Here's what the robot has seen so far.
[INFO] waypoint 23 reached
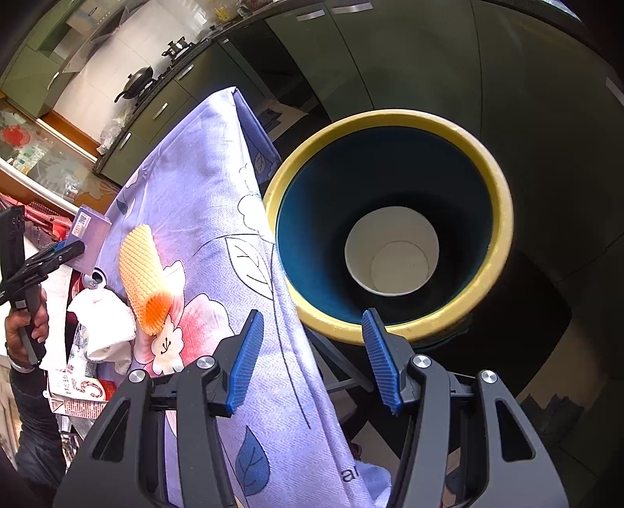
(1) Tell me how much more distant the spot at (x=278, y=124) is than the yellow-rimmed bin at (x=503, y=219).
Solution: Seen from the camera, the spot at (x=278, y=124) lies further off than the yellow-rimmed bin at (x=503, y=219) by about 53.5 inches.
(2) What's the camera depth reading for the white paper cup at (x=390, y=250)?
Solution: Measured from the camera, the white paper cup at (x=390, y=250) is 12.9 inches away.
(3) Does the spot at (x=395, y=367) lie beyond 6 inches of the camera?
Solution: no
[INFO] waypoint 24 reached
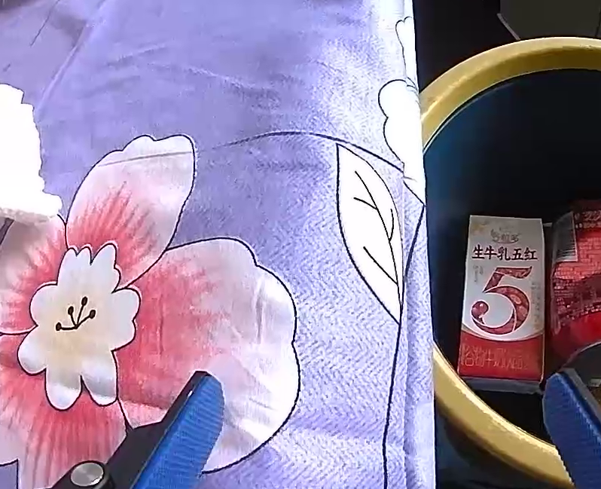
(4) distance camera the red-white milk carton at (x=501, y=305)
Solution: The depth of the red-white milk carton at (x=501, y=305) is 10.3 inches.
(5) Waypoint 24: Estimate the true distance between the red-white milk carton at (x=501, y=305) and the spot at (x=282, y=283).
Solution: distance from the red-white milk carton at (x=501, y=305) to the spot at (x=282, y=283) is roughly 6.9 inches
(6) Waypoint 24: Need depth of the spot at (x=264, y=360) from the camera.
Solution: The camera depth at the spot at (x=264, y=360) is 5.2 inches.
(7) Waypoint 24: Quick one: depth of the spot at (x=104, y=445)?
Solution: The spot at (x=104, y=445) lies at roughly 5.3 inches from the camera.
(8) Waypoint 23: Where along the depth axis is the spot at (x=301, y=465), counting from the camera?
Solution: Looking through the camera, the spot at (x=301, y=465) is about 4.4 inches away.
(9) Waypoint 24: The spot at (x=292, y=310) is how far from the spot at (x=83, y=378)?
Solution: The estimated distance from the spot at (x=292, y=310) to the spot at (x=83, y=378) is 3.3 inches.
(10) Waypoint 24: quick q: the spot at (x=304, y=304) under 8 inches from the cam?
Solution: yes
